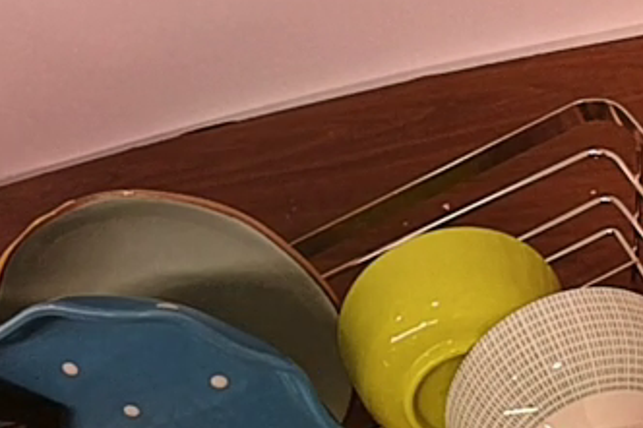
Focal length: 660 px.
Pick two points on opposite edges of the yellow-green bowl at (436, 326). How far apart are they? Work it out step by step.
True size ≈ 9.8 cm
Opposite edges: (370, 414), (493, 231)
Size in pixels = √((493 − 370)² + (414 − 231)²) = 220 px
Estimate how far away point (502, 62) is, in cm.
55.1
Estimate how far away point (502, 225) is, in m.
0.43
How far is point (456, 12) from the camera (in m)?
0.56
